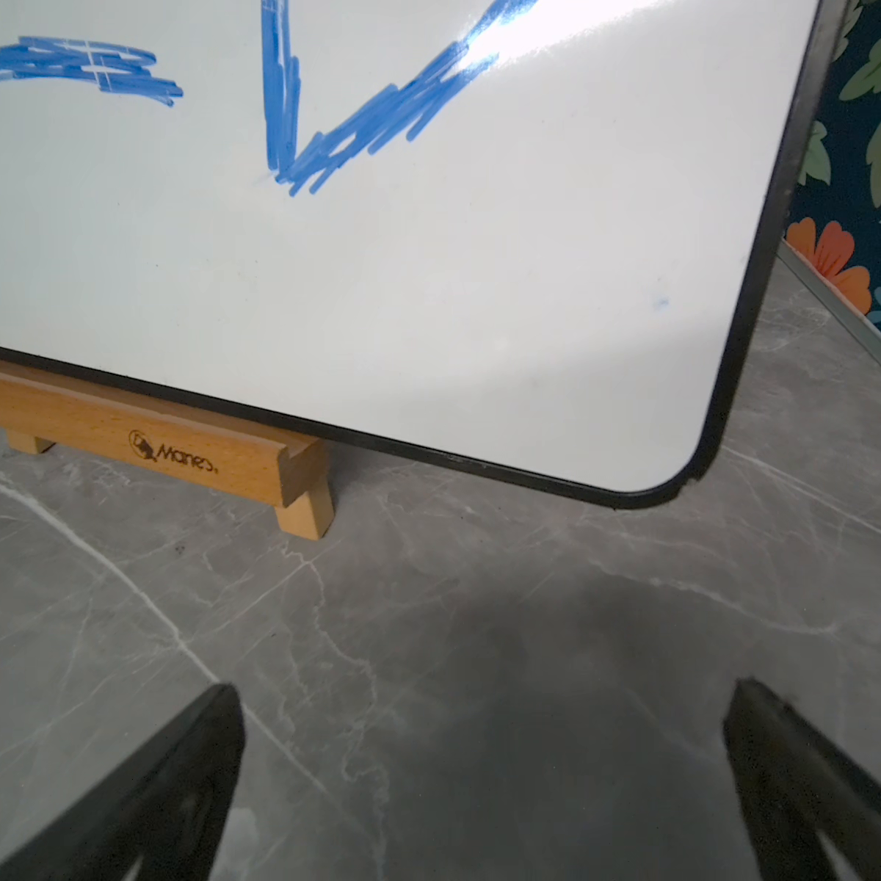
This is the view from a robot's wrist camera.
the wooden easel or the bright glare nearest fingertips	wooden easel
